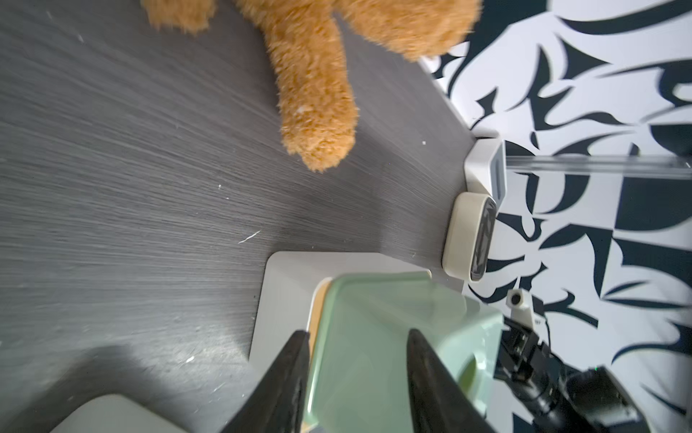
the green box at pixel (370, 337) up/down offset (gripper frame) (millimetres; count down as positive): 71
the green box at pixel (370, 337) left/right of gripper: right
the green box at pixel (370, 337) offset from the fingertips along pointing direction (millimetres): 55
